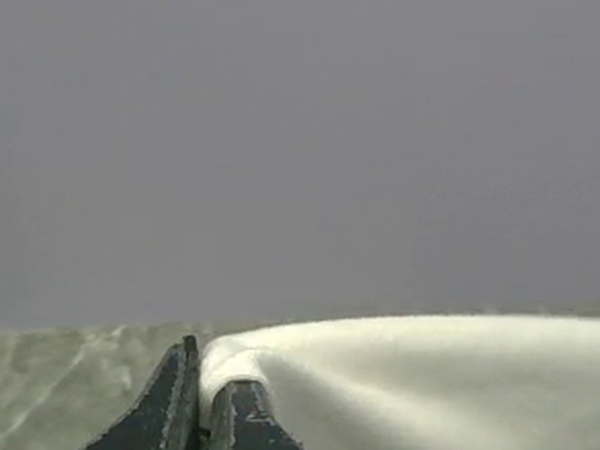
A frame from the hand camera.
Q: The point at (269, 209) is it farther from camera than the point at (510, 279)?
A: No.
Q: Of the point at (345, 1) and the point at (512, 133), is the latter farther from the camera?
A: Yes.
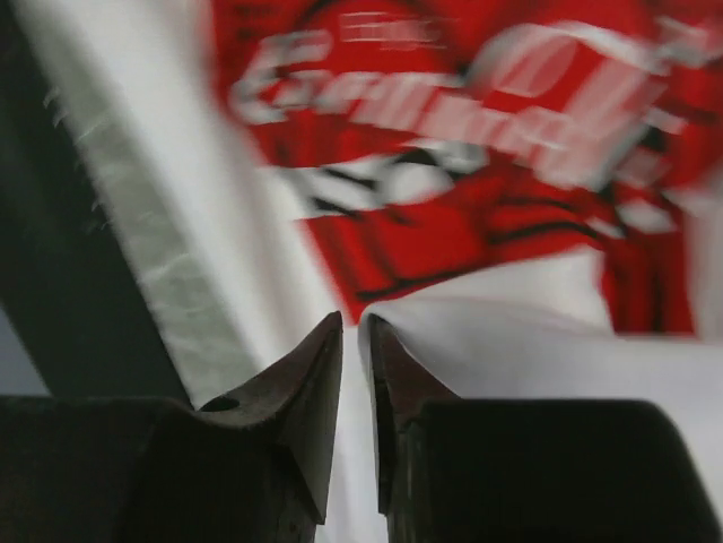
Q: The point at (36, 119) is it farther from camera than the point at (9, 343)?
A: No.
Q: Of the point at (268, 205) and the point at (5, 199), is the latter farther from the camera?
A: Yes.
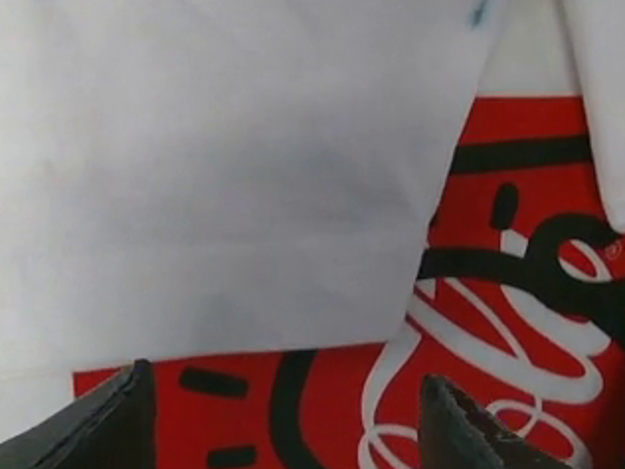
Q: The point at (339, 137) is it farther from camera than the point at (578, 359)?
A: No.
